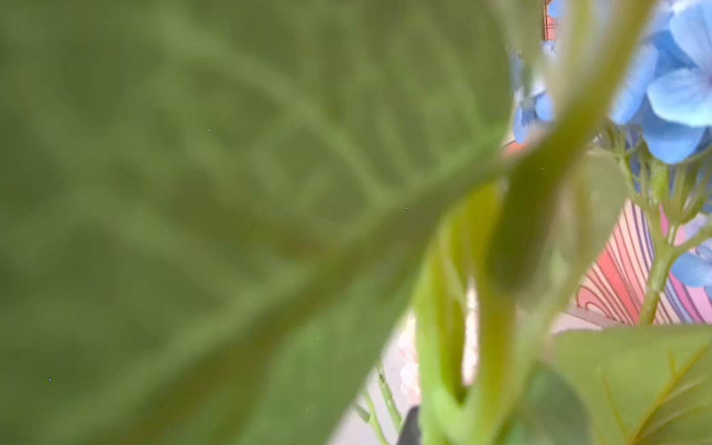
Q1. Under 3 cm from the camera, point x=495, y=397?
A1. No.

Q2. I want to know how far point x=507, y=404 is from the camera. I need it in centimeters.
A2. Depth: 7.0 cm.

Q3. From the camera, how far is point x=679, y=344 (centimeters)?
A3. The depth is 14.9 cm.

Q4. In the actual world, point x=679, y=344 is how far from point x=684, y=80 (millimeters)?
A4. About 87 mm apart.

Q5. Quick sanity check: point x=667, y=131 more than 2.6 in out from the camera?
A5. Yes.

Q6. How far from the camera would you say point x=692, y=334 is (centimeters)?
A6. It's 14.5 cm away.

